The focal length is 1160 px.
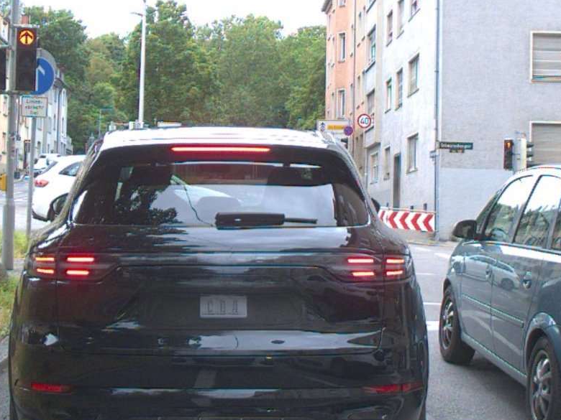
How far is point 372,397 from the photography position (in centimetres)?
495

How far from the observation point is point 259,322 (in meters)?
4.97

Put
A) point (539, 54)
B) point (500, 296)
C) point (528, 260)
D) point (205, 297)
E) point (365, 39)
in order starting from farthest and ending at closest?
point (365, 39) → point (539, 54) → point (500, 296) → point (528, 260) → point (205, 297)

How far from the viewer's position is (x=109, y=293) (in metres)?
4.92

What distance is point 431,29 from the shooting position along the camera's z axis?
38623 mm

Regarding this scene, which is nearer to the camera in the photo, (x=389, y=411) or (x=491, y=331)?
(x=389, y=411)

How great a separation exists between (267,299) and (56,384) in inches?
37.8

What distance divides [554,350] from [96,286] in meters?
3.02

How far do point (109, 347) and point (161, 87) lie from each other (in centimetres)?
5633

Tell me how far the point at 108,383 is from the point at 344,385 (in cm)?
99

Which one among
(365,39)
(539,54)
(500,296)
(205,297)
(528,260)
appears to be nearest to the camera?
(205,297)

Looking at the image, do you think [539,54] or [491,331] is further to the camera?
[539,54]

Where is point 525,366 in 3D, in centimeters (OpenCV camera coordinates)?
(154, 94, 744)

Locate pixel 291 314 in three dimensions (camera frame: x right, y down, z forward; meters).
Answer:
(0.05, 0.42, 4.90)

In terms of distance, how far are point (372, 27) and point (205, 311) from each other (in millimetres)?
48501

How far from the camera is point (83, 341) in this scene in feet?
16.5

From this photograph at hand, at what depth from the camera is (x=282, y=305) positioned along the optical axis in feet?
16.1

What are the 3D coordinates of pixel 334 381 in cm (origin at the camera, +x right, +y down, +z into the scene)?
(23, 69, 493)

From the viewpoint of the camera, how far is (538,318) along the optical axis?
6.71 meters

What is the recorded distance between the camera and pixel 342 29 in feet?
213

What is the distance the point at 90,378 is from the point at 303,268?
100cm

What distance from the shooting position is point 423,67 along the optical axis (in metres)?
39.9
